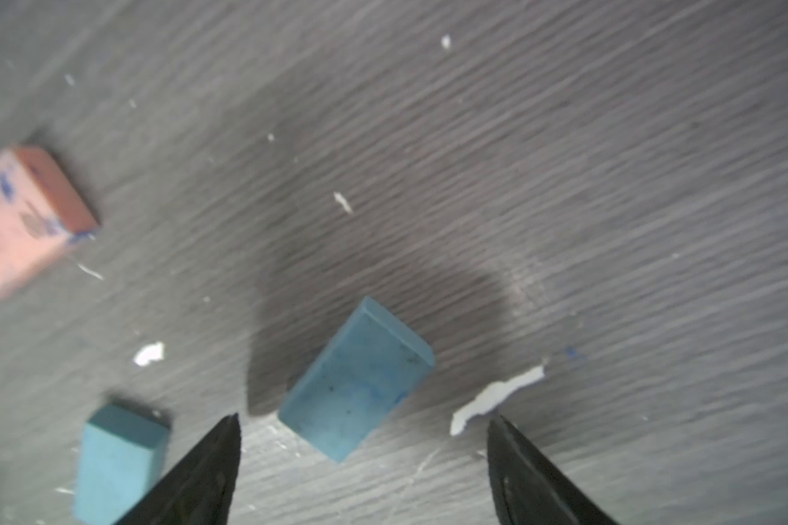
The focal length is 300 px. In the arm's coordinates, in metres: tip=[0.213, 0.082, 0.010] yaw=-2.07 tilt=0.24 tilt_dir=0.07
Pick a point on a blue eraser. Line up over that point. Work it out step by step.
Blue eraser: at (376, 361)
Going straight down, the gripper lands at: (373, 429)
Offset right in the picture ≈ 0.002 m
Offset up in the picture ≈ 0.026 m
Picture right, in the arm's axes = (cos(yaw), sin(yaw)) = (cos(-2.07), sin(-2.07)) = (-0.479, -0.878)
Picture up, in the arm's axes = (-sin(yaw), cos(yaw)) = (0.878, -0.479)
Move = offset right × picture right + offset up × picture up = 0.002 × (-0.479, -0.878) + 0.026 × (0.878, -0.479) = (0.022, -0.014) m
New position = tip + move = (0.213, 0.082) + (0.022, -0.014) = (0.235, 0.068) m
Length of the move = √(0.022² + (-0.014)²) = 0.026 m
Already lined up (within 0.02 m)? 0.026 ≥ 0.02, so no
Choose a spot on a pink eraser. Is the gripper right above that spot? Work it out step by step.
Pink eraser: at (23, 215)
Going straight down, the gripper lands at: (373, 429)
Offset right in the picture ≈ -0.093 m
Offset up in the picture ≈ 0.062 m
Picture right, in the arm's axes = (cos(yaw), sin(yaw)) = (cos(-2.07), sin(-2.07)) = (-0.479, -0.878)
Picture up, in the arm's axes = (-sin(yaw), cos(yaw)) = (0.878, -0.479)
Move = offset right × picture right + offset up × picture up = -0.093 × (-0.479, -0.878) + 0.062 × (0.878, -0.479) = (0.099, 0.052) m
New position = tip + move = (0.213, 0.082) + (0.099, 0.052) = (0.312, 0.134) m
Length of the move = √(0.099² + 0.052²) = 0.112 m
Lined up (within 0.02 m)? 0.112 ≥ 0.02, so no
